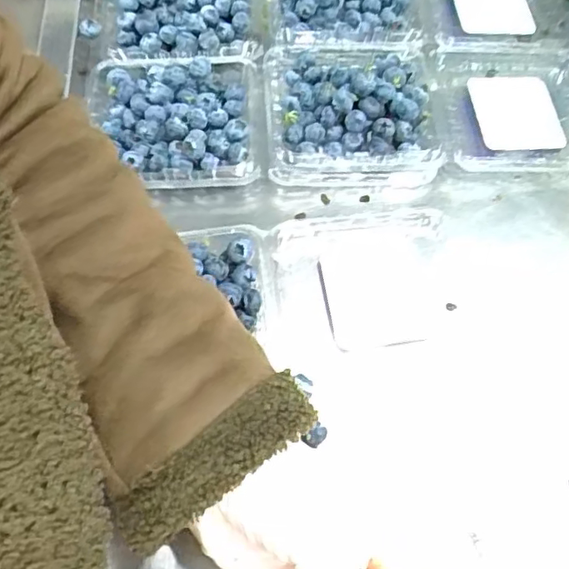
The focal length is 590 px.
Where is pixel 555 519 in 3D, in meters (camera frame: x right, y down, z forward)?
(0.158, 0.137, 0.346)

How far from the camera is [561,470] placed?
0.36m

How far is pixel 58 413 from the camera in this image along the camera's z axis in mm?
190

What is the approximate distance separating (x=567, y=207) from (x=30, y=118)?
1.179 ft

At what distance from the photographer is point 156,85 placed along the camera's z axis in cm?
43.6

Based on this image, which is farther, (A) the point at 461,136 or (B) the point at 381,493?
(A) the point at 461,136

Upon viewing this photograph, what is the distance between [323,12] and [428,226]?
20.3 centimetres

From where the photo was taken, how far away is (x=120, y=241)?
0.867ft

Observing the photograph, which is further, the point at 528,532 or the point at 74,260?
the point at 528,532

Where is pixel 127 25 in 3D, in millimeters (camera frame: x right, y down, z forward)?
(-124, -204, 464)

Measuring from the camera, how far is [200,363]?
0.798 ft

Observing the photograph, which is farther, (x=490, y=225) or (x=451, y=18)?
(x=451, y=18)

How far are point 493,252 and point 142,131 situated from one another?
0.869 feet

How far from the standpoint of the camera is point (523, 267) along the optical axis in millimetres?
416

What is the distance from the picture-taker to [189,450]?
0.749 ft

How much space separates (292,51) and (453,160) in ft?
0.49

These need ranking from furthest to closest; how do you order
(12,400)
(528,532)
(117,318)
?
(528,532) > (117,318) > (12,400)

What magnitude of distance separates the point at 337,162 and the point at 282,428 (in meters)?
0.23

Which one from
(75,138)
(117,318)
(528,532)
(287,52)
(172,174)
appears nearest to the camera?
(117,318)

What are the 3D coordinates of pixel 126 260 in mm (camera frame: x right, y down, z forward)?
(-69, -11, 261)

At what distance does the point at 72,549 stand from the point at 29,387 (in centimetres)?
5.9

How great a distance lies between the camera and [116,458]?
240mm

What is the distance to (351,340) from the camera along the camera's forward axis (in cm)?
41.5
